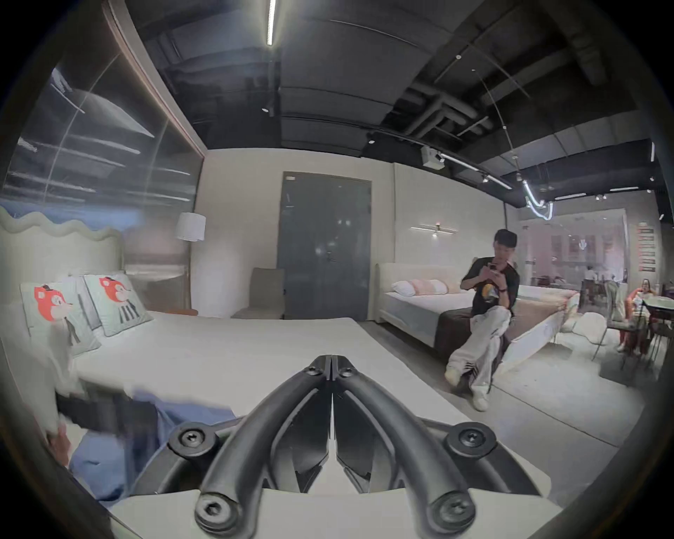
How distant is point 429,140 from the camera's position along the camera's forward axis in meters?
3.216

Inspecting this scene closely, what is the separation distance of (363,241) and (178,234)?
2.592 meters

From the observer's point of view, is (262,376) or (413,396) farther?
(262,376)

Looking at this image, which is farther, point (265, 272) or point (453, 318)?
point (265, 272)

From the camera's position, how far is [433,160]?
319.7 cm

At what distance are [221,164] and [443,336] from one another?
3746 mm

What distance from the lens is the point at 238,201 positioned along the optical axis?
2642 mm

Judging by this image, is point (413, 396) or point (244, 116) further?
point (244, 116)

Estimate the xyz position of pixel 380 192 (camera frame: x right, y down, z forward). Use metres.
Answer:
(0.728, -1.326, 3.150)

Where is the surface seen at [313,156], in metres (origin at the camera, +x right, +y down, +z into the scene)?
(-0.379, -1.841, 2.873)

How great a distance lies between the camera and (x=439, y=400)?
0.474m

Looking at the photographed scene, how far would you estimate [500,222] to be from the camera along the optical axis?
12.936ft

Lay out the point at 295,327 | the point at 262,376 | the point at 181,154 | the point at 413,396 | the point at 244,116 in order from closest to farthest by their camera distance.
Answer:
the point at 413,396 → the point at 262,376 → the point at 295,327 → the point at 181,154 → the point at 244,116

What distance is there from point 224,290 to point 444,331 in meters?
2.823

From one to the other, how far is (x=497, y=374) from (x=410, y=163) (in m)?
3.618

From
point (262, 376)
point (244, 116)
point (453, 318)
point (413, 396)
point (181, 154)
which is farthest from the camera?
point (244, 116)

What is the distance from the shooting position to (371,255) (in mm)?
3149

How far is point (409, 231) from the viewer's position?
10.743 ft

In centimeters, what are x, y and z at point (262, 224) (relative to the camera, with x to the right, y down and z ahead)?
(-109.3, -67.8, 273.9)

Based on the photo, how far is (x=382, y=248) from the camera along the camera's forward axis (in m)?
3.186

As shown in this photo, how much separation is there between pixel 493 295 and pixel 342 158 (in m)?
2.920

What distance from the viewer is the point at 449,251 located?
3.500m

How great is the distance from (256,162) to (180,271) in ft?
6.470
